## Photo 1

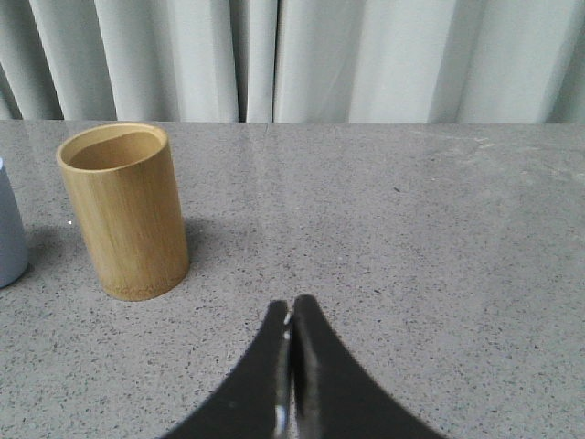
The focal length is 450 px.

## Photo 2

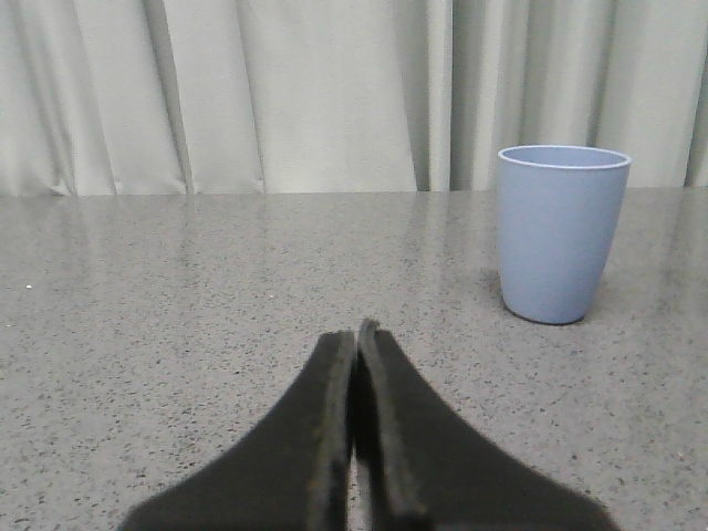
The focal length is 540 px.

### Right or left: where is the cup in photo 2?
right

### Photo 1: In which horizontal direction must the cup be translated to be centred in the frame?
right

